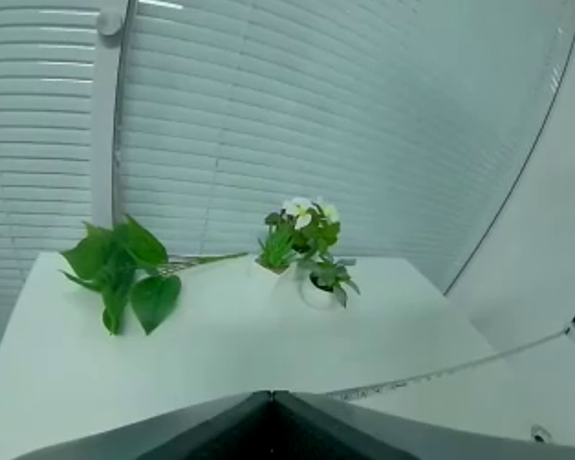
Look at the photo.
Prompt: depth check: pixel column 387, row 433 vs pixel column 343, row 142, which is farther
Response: pixel column 343, row 142

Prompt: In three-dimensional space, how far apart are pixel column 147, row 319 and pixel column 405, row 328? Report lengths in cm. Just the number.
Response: 43.3

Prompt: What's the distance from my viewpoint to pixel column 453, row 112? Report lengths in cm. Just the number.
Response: 57.5

